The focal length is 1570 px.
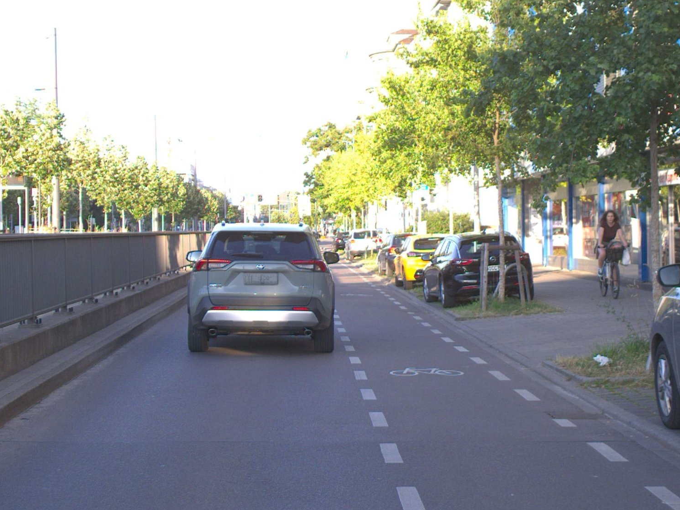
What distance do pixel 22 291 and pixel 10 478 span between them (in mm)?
6044

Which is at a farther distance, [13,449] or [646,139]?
[646,139]

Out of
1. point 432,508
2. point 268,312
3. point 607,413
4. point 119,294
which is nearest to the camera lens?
point 432,508

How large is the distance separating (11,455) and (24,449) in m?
0.28

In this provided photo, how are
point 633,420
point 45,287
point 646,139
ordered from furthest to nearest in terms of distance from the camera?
point 45,287 → point 646,139 → point 633,420

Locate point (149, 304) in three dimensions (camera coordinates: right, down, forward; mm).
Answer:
(-3205, 831, 26414)

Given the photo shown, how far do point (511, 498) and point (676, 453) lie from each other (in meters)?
2.31

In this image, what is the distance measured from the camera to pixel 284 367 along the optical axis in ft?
60.0

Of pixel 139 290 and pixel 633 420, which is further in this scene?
pixel 139 290

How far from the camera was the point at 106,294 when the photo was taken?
22.3 meters

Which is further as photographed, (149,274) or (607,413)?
(149,274)

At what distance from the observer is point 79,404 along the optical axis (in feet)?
46.9

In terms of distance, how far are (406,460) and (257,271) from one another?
7965 millimetres

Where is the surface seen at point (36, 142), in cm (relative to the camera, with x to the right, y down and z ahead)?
(-1012, -374, 5210)

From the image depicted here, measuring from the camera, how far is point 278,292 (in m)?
18.7

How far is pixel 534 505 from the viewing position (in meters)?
9.11

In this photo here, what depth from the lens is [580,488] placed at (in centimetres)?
965

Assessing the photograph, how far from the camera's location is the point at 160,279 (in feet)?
97.8

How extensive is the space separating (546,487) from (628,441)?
2.30 meters

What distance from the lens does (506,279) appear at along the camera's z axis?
94.7 feet

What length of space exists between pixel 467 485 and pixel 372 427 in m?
2.95

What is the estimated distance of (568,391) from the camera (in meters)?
15.7

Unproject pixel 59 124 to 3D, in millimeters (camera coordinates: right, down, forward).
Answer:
(-11194, -5184, 62296)
